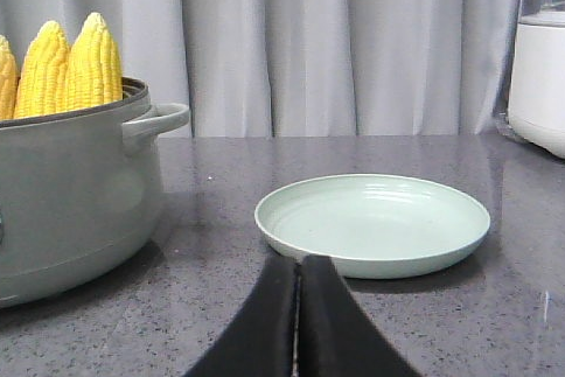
[request] To get the white plate at (384, 225) over to the pot at (41, 202), would it have to go right or left in the image?
a) left
b) right
[reply] a)
[request] Suppose the gripper extends 80 centimeters forward. Do the fingertips end up beyond the point level with the white plate at (384, 225)?
a) Yes
b) No
[reply] a)
